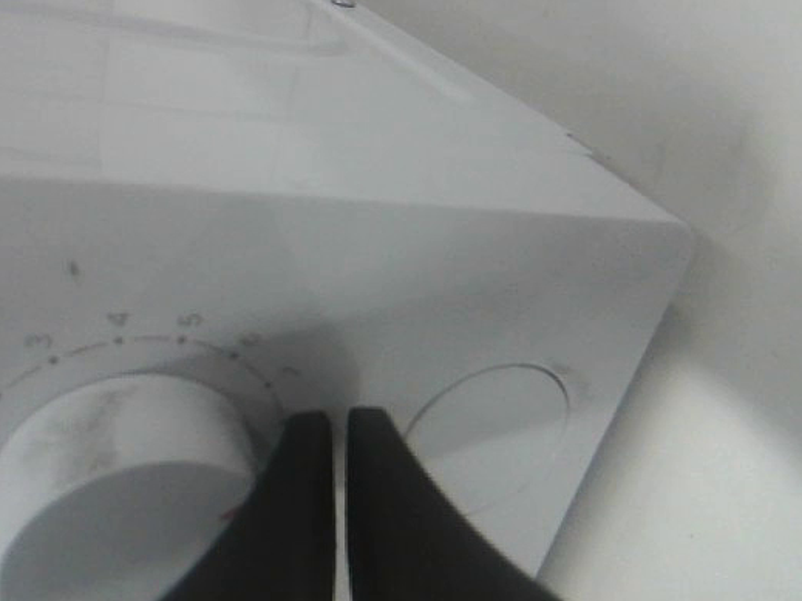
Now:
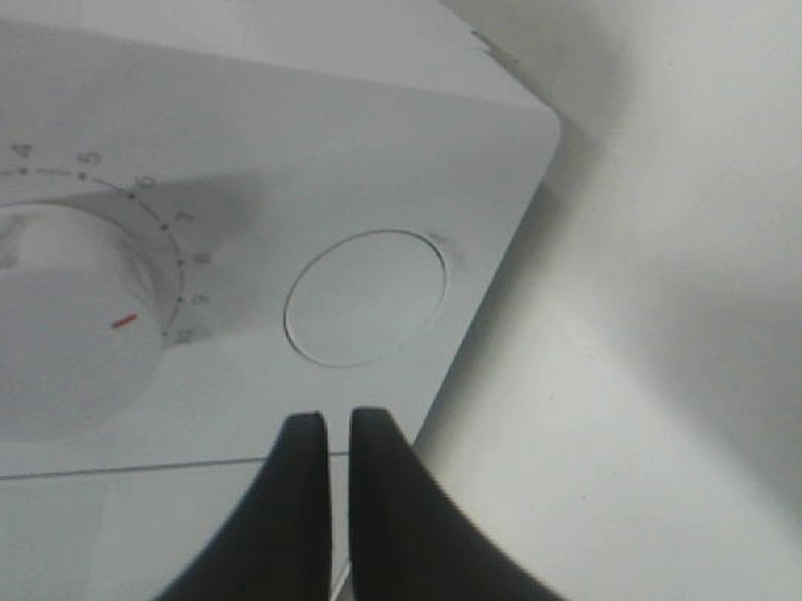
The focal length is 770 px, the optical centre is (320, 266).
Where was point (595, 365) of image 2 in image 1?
[748, 501]
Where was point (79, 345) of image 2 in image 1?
[186, 541]
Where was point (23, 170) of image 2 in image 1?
[119, 340]
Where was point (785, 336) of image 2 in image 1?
out of view
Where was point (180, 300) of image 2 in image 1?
hidden
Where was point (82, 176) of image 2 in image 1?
[182, 340]
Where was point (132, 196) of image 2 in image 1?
[234, 357]
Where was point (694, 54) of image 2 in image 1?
out of view
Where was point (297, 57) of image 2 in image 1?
[408, 189]
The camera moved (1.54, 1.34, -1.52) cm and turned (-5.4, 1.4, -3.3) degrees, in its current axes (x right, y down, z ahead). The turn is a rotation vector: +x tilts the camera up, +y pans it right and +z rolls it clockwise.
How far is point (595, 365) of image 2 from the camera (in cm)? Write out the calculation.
Same point in image 1: (748, 501)
Lens distortion: small
Corrected for the turn = (748, 501) rotated by (5.4, -1.4, 3.3) degrees = (702, 444)
Disparity in x = 702 - 595 = 107 px
Pixels from centre = 702 - 320 = 382 px
Depth = (focal length * move right - pixels from centre * move ahead) / disparity = (770 * 1.54 - 382 * (-1.52)) / 107 = (1185.8 - (-580.64)) / 107 = 1766.44 / 107 = 16.5 cm
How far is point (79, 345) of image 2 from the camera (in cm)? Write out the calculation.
Same point in image 1: (186, 541)
Lens distortion: small
Corrected for the turn = (186, 541) rotated by (5.4, -1.4, 3.3) degrees = (157, 454)
Disparity in y = 454 - 345 = 109 px
Pixels from centre = 454 - 266 = 188 px
Depth = (focal length * move down - pixels from centre * move ahead) / disparity = (770 * 1.34 - 188 * (-1.52)) / 109 = (1031.8 - (-285.76)) / 109 = 1317.56 / 109 = 12.1 cm
